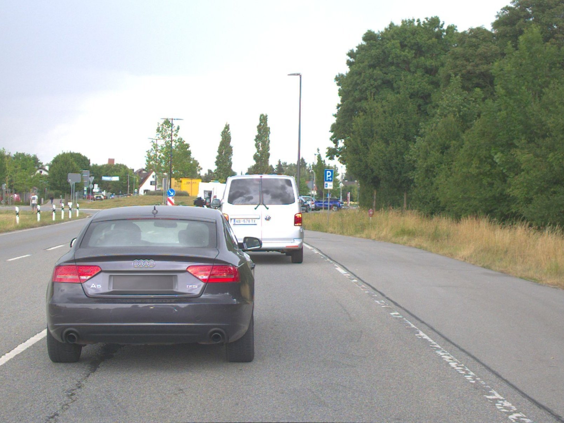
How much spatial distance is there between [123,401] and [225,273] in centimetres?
149

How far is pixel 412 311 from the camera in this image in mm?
15903

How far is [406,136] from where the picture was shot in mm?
64182

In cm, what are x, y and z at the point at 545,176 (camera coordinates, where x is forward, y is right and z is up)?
(3986, 866, 115)

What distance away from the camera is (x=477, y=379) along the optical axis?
33.1 feet

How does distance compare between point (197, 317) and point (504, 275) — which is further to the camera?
point (504, 275)

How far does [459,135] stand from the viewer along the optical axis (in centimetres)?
5524

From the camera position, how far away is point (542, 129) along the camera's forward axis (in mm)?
42999

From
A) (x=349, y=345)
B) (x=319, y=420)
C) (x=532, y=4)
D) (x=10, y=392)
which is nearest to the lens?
(x=319, y=420)

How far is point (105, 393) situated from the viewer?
9.27 metres

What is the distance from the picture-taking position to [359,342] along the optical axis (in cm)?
1247

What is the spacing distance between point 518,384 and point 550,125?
3357 cm

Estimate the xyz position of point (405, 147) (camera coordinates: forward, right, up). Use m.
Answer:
(63.81, 6.53, 3.34)

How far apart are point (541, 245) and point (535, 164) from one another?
11.5m

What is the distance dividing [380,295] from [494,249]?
14758mm

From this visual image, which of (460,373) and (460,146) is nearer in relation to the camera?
(460,373)

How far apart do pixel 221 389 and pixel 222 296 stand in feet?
2.59

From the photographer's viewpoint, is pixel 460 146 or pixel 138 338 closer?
pixel 138 338

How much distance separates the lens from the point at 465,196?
45.8 meters

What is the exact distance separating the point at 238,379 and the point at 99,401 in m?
1.45

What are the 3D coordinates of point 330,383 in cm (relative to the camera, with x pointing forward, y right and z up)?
(977, 39, -138)

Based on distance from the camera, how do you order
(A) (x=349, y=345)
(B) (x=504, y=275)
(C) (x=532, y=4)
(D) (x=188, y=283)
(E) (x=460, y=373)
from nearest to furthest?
1. (D) (x=188, y=283)
2. (E) (x=460, y=373)
3. (A) (x=349, y=345)
4. (B) (x=504, y=275)
5. (C) (x=532, y=4)

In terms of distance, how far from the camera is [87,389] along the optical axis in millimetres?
9469
